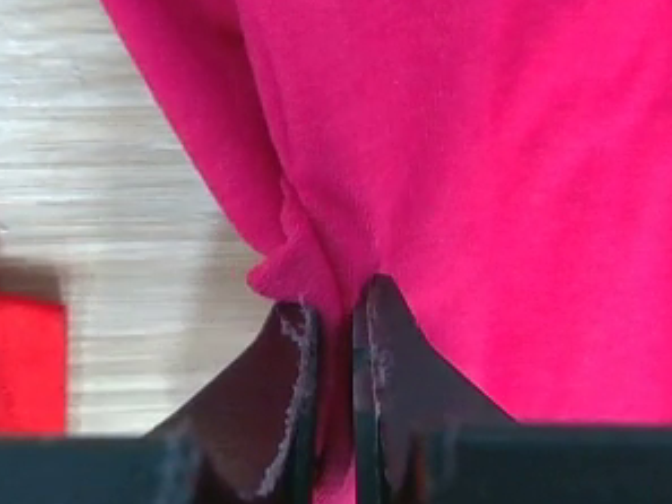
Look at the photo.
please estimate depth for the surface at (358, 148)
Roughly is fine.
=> Around 14 centimetres.
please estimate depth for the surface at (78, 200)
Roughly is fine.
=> Around 22 centimetres.
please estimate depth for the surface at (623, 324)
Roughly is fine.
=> Around 18 centimetres.
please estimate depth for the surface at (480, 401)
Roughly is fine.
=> Around 9 centimetres.
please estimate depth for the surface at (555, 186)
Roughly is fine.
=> Around 16 centimetres.
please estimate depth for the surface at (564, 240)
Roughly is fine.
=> Around 17 centimetres.
